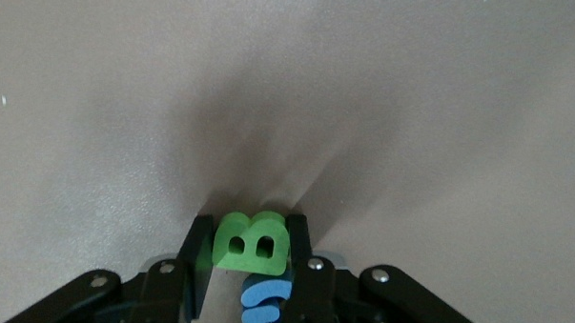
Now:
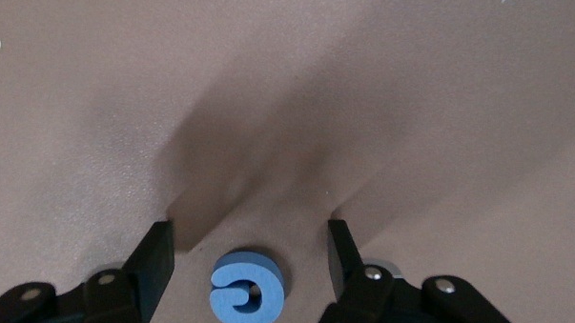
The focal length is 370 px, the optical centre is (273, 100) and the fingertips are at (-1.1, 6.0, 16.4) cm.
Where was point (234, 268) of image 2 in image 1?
[261, 286]
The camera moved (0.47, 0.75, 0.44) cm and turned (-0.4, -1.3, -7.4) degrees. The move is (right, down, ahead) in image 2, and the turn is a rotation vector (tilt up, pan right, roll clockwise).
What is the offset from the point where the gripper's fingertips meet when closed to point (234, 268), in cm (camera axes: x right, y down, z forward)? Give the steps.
In image 1: (261, 286)
Lens distortion: small
Without the rotation = (261, 286) rotated by (0.4, 1.3, 7.4) degrees = (246, 280)
Parallax in x = 246 - 234 = 12 px
Pixels from centre = 246 - 273 = -27 px
Depth = (focal length × move right - pixels from centre × move ahead) / parallax = (370 × 0.47 - (-27) × 0.44) / 12 = (173.9 - (-11.88)) / 12 = 185.78 / 12 = 15.5 cm
Right of the camera = (x - centre x) × depth / focal length = (234 - 273) × 15.5 / 370 = -1.6 cm
Down from the camera = (y - centre y) × depth / focal length = (268 - 100) × 15.5 / 370 = 7.0 cm
From the fingertips = (right, down, depth) - fingertips = (-1.6, 7.0, 15.5) - (-1.1, 6.0, 16.4) = (-0.5, 1.0, -0.9) cm
Would the fingertips close on that exact spot? yes
